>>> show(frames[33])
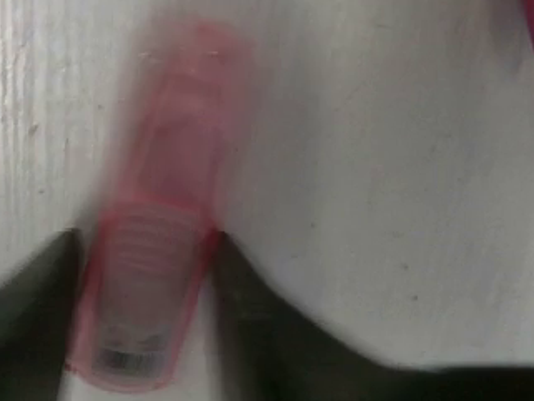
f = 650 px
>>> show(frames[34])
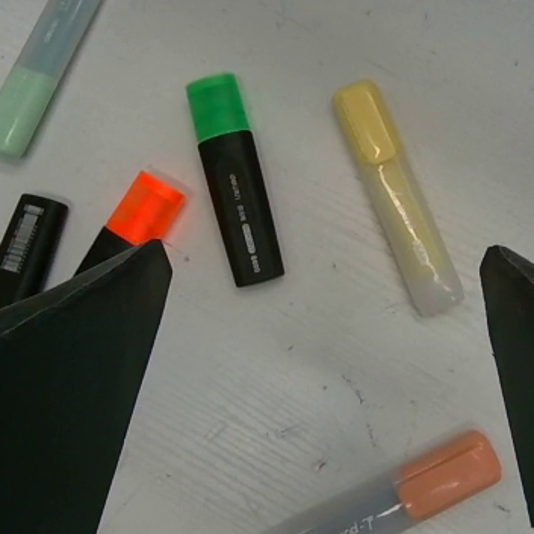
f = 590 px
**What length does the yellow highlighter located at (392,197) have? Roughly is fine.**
12 centimetres.

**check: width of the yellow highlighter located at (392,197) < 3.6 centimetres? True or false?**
True.

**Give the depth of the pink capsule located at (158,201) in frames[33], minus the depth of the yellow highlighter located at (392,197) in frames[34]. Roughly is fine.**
-14 centimetres.

